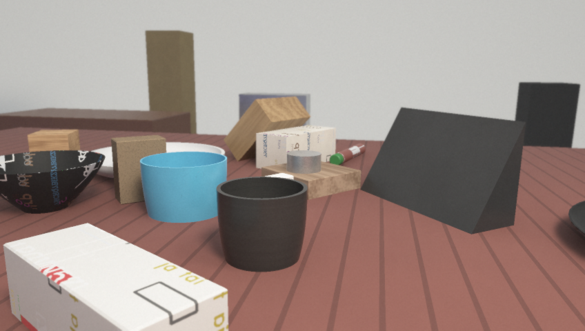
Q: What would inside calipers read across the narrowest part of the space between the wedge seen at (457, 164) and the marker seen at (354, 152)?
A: ~3.7 inches
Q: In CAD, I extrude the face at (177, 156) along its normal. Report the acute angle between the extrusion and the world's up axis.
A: ~89 deg
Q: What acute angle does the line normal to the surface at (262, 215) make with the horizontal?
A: ~1 deg
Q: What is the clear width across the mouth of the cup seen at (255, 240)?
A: ~1.9 inches
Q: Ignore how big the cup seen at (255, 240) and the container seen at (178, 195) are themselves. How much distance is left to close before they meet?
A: ~2.0 inches
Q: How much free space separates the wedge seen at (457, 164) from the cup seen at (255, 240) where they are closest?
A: ~4.8 inches
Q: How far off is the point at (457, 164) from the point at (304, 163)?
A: ~5.3 inches
